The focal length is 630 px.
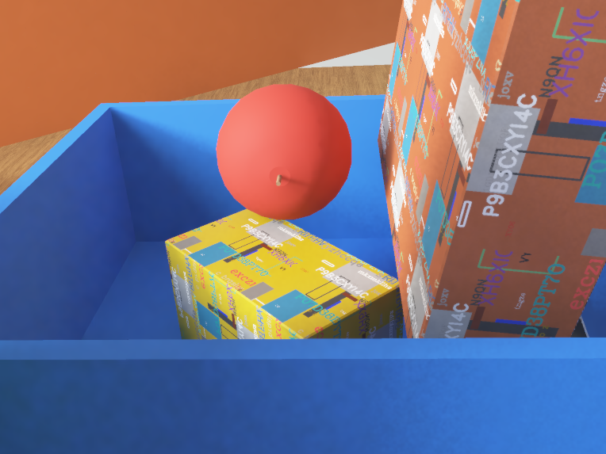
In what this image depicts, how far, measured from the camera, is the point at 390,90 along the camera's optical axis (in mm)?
410

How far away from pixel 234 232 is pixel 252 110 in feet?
0.24

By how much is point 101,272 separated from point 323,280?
199mm

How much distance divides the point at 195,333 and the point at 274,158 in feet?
0.39

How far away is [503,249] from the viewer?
0.23 m

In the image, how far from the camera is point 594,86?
195 millimetres

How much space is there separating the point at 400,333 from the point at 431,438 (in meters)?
0.11

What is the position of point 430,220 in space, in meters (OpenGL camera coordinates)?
(0.053, 0.003, -0.263)

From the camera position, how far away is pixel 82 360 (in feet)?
0.70

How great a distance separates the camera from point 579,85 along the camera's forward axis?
0.641 ft

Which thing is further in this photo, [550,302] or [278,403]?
[550,302]

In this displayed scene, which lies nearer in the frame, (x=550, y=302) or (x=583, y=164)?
(x=583, y=164)

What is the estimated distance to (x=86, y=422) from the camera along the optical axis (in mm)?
227

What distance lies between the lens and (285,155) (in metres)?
0.34

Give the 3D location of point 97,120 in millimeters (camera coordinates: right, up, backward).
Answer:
(-147, 77, -449)

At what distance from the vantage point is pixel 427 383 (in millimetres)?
211

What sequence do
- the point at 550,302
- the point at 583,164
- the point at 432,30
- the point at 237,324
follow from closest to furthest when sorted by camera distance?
the point at 583,164 → the point at 550,302 → the point at 432,30 → the point at 237,324

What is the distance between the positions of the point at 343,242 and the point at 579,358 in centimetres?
31.6

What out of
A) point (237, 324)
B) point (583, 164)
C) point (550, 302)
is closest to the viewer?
point (583, 164)

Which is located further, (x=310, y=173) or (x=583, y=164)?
(x=310, y=173)

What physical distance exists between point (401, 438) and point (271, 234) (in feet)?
0.56

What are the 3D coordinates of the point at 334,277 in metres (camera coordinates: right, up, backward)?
(0.016, -0.026, -0.327)

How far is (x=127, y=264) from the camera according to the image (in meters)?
0.50
